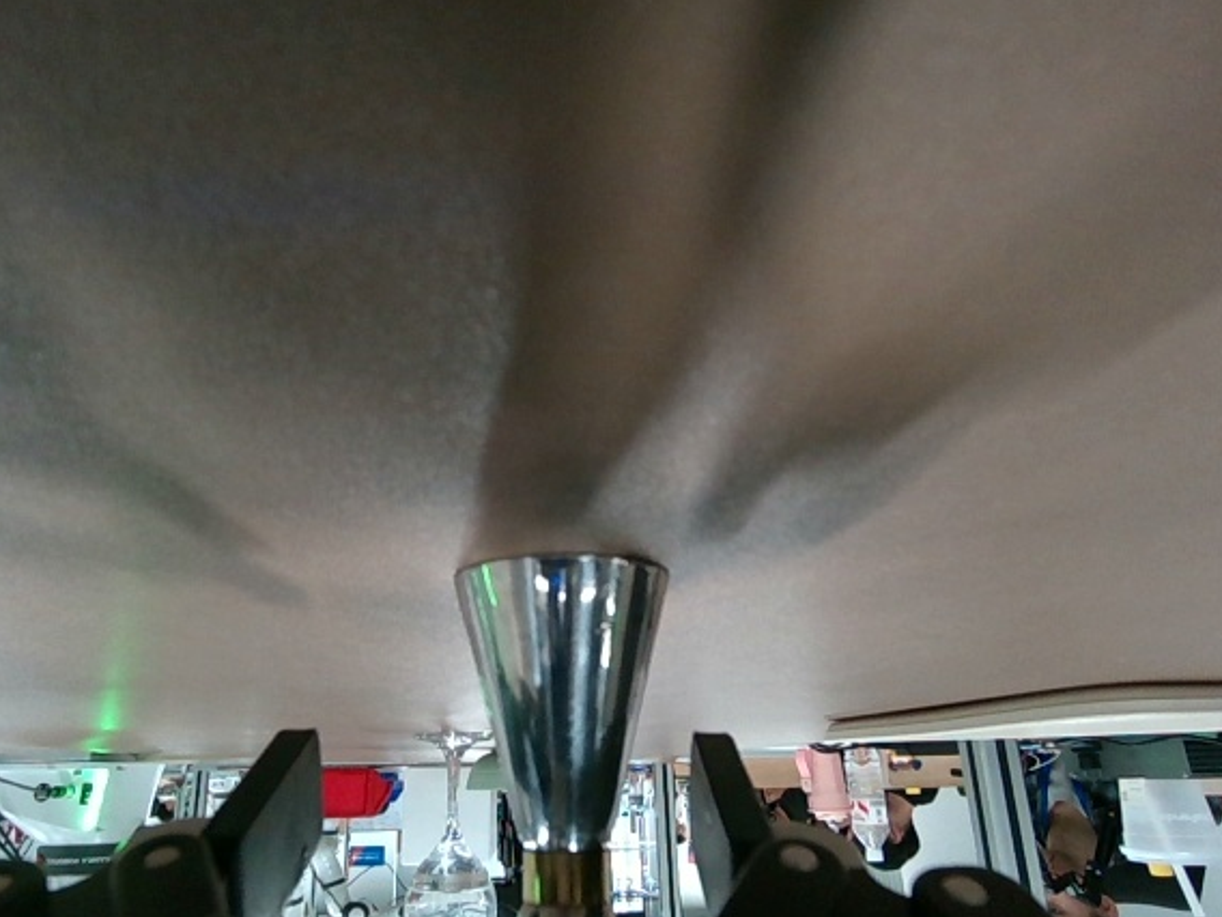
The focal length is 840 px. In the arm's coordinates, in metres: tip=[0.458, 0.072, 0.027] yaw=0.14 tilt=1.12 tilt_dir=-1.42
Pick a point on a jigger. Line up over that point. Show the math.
Jigger: pixel (560, 625)
Going straight down, the gripper lands at: (499, 596)
Gap right in the picture ≈ 0.013 m
Gap up in the picture ≈ 0.034 m (measured in the arm's xy plane; from this camera angle, the point appears below the landing spot)
Picture right, in the arm's axes = (cos(yaw), sin(yaw)) = (cos(0.14), sin(0.14)) = (0.990, 0.140)
Picture up, in the arm's axes = (-sin(yaw), cos(yaw)) = (-0.140, 0.990)
Move = gap right × picture right + gap up × picture up = 0.013 × (0.990, 0.140) + 0.034 × (-0.140, 0.990) = (0.008, 0.035) m
New position = tip + move = (0.458, 0.072) + (0.008, 0.035) = (0.466, 0.107) m
Distance to move = √(0.008² + 0.035²) = 0.036 m
Lined up before the move (within 0.02 m)? 0.036 ≥ 0.02, so no
